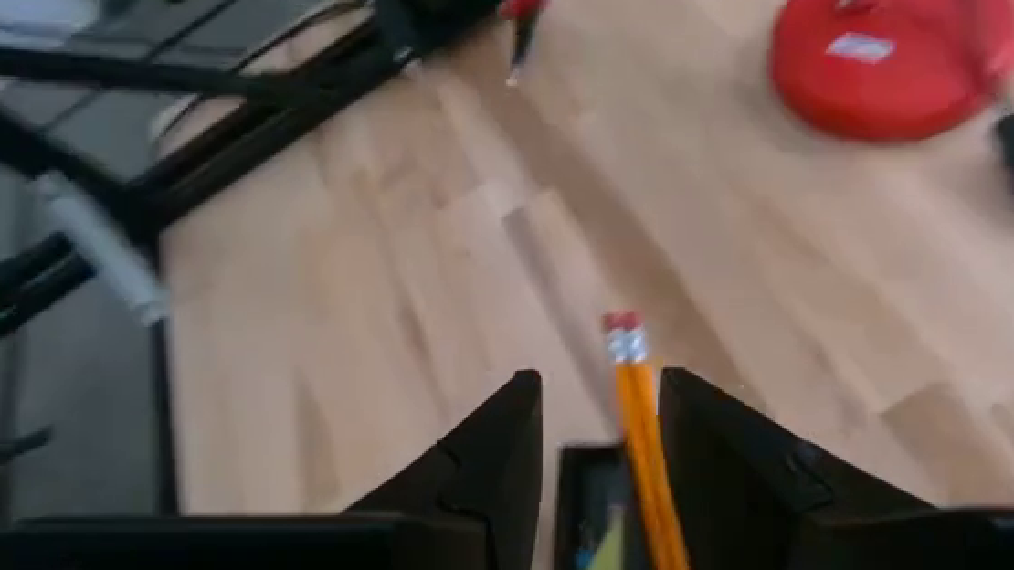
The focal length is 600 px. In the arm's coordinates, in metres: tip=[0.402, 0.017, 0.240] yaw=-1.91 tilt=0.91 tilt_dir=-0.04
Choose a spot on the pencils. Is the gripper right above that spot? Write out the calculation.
Pencils: pixel (645, 455)
Going straight down, the gripper lands at: (741, 536)
Gap right in the picture ≈ -0.027 m
Gap up in the picture ≈ 0.023 m
Picture right, in the arm's axes = (cos(yaw), sin(yaw)) = (cos(-1.91), sin(-1.91)) = (-0.333, -0.943)
Picture up, in the arm's axes = (-sin(yaw), cos(yaw)) = (0.943, -0.333)
Move = gap right · picture right + gap up · picture up = -0.027 · (-0.333, -0.943) + 0.023 · (0.943, -0.333) = (0.031, 0.018) m
New position = tip + move = (0.402, 0.017) + (0.031, 0.018) = (0.433, 0.035) m
Distance to move = √(0.031² + 0.018²) = 0.036 m
Lined up (within 0.02 m)? 0.036 ≥ 0.02, so no
